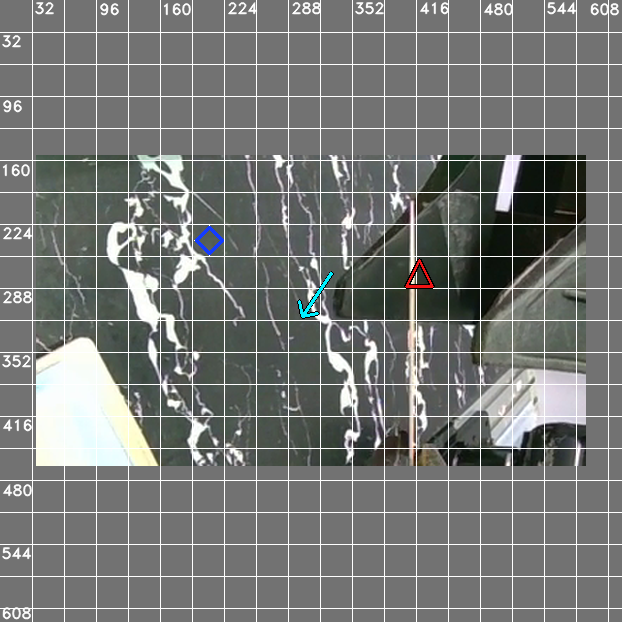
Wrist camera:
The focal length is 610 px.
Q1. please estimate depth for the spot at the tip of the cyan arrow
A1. It's roughly 40.6 cm from the lens.

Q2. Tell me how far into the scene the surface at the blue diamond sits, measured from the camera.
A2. Roughly 34.7 cm.

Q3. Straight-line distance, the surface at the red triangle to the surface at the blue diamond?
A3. Looks like 15.6 cm.

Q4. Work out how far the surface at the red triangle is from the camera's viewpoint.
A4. I'd estimate 22.4 cm.

